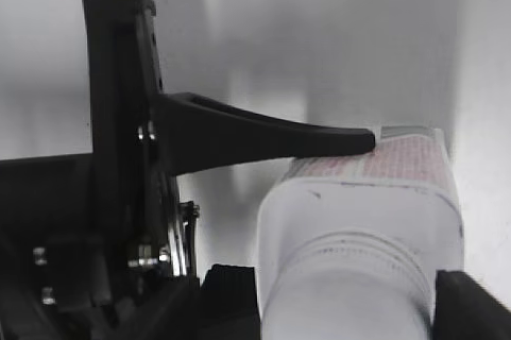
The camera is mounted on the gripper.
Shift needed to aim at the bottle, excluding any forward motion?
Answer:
Right 10 mm and up 13 mm
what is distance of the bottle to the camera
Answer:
130 mm
